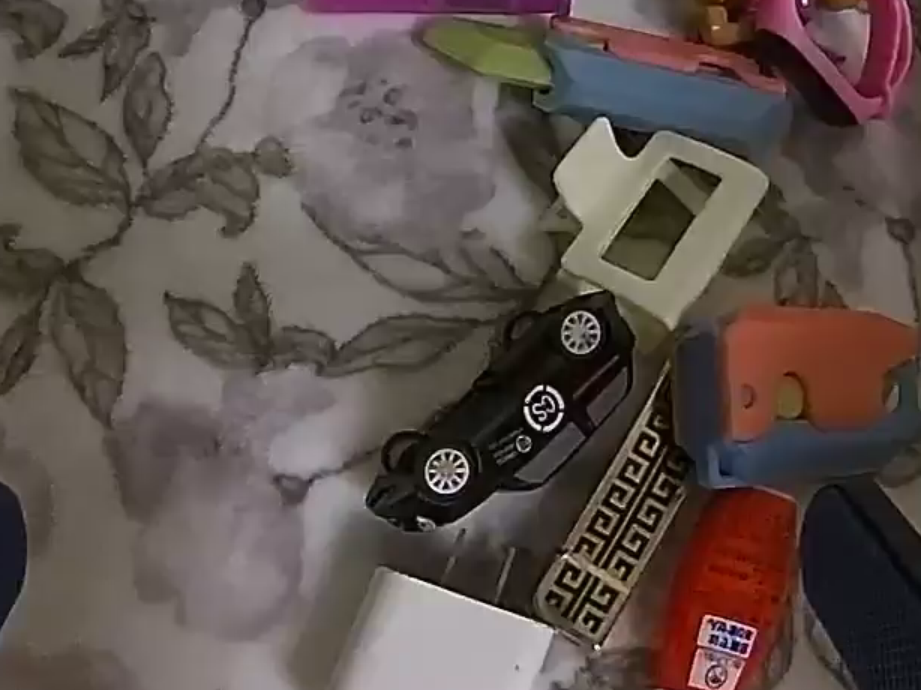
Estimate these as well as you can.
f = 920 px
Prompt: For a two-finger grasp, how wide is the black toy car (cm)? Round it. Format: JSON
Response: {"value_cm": 3}

